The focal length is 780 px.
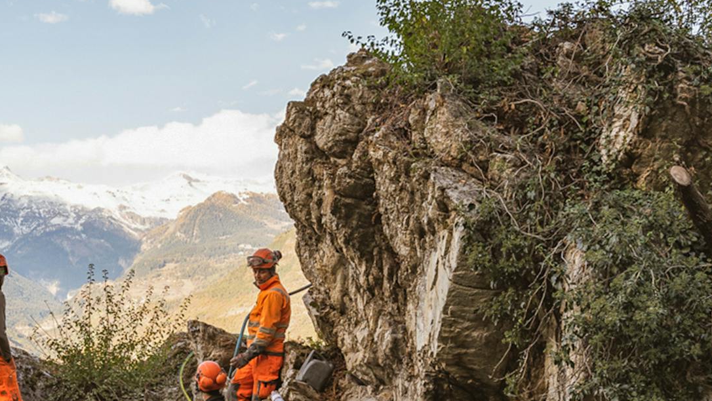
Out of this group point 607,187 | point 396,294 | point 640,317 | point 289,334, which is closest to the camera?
point 640,317

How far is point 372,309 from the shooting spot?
32.4 ft

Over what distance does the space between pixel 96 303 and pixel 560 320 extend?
837cm

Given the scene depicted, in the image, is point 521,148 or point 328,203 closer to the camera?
point 521,148

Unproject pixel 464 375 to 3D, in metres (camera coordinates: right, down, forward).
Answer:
(1.03, 1.74, 7.96)

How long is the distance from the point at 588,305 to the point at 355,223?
3.68m

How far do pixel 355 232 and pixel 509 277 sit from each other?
2.57 m

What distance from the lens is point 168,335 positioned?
1408 cm

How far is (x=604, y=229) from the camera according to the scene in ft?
23.5

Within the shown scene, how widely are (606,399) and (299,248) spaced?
5.42 m

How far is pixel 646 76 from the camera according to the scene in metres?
8.16

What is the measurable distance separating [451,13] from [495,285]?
12.1 feet

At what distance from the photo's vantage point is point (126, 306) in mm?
13525

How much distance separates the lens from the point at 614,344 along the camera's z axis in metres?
6.90

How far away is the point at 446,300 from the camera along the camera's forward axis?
7868mm

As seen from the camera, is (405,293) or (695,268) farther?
(405,293)

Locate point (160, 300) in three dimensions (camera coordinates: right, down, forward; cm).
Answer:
(-367, 189, 1417)

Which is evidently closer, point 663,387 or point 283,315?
point 663,387

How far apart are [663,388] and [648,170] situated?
2113 mm

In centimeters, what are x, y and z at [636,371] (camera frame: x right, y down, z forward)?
(221, 140, 680)

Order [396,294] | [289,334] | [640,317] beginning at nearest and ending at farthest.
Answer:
[640,317], [396,294], [289,334]

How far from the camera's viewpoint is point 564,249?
299 inches

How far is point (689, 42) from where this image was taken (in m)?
8.52
